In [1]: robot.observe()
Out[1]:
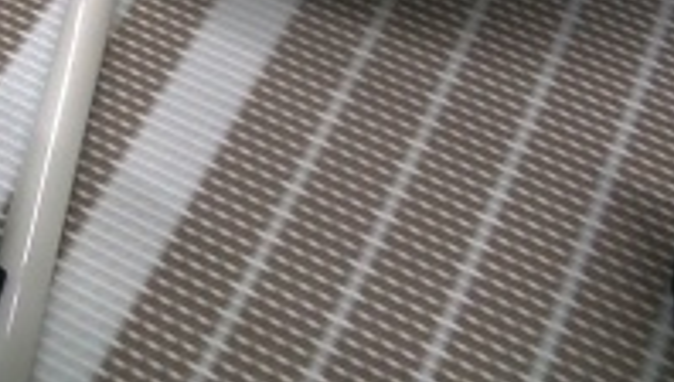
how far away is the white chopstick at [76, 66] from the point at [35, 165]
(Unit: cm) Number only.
1.6

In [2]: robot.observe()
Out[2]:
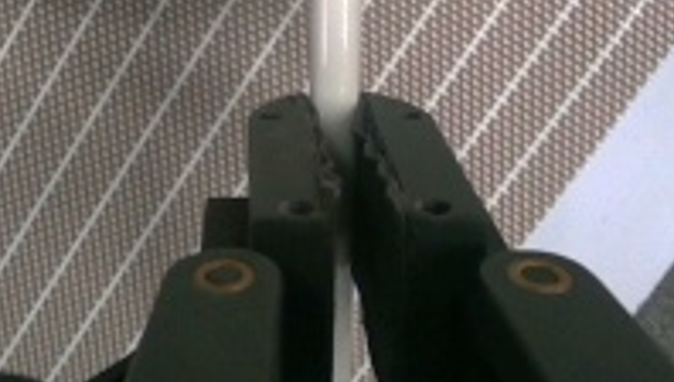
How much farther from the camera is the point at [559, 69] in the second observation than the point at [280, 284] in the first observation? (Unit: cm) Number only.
7.3

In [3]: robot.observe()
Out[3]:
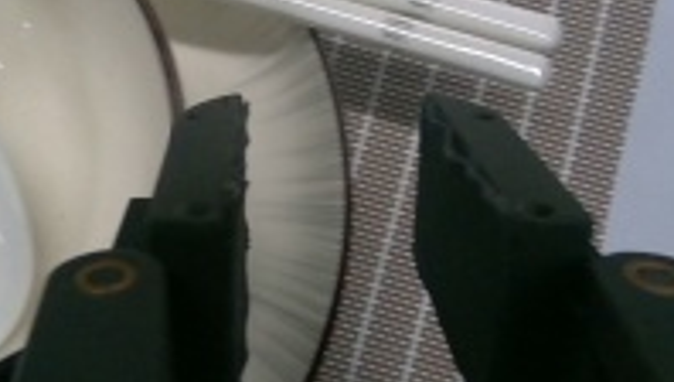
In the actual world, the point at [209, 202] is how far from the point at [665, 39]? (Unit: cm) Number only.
15.6

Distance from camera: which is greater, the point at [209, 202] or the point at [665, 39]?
point at [665, 39]

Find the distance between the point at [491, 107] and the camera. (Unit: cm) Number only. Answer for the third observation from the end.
10.7

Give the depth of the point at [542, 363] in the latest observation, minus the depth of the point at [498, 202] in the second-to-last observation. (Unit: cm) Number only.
-9.5

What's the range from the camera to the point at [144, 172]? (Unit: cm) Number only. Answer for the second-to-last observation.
17.3

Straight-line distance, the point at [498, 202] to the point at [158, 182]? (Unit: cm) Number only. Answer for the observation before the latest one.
8.0

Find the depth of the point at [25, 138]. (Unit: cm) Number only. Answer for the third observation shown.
17.0

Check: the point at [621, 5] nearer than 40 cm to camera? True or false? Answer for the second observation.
true

